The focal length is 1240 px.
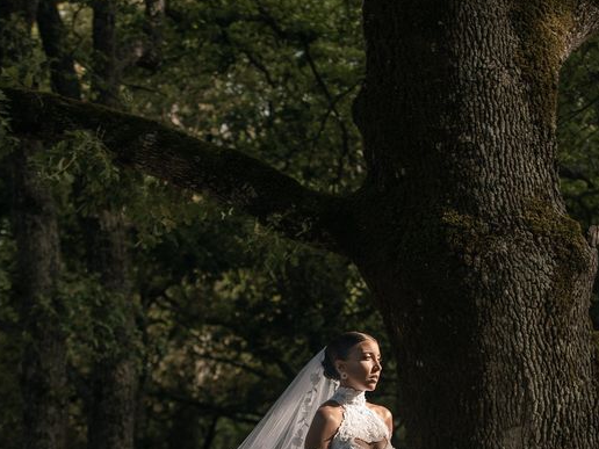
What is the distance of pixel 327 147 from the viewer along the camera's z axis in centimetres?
1711

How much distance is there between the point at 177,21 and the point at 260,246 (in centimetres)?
1123

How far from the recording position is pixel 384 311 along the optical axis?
6.60 m

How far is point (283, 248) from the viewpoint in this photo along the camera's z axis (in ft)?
23.8

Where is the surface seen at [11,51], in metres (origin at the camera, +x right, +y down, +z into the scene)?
(-3.31, -1.98, 14.32)

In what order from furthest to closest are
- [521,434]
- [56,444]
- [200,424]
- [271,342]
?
1. [200,424]
2. [271,342]
3. [56,444]
4. [521,434]

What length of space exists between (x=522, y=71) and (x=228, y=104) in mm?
11926

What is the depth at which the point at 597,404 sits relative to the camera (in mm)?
6430

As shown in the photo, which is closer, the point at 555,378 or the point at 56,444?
the point at 555,378

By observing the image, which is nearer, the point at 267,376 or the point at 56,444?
the point at 56,444

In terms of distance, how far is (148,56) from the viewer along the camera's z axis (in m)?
16.4

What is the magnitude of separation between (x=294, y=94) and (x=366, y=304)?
3605 millimetres

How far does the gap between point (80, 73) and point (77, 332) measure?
130 inches

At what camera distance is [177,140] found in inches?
276

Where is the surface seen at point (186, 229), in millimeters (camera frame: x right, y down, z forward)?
(-1722, 71, 18953)

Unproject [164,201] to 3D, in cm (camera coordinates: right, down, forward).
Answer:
(-82, -14, 755)

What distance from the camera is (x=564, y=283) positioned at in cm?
637

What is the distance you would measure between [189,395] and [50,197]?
9.38 m

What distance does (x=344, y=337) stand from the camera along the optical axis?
7134 mm

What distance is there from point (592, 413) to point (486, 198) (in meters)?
1.23

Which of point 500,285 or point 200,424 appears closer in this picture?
point 500,285

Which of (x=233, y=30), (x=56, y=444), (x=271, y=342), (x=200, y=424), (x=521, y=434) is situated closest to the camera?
(x=521, y=434)

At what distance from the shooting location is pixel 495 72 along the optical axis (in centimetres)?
656
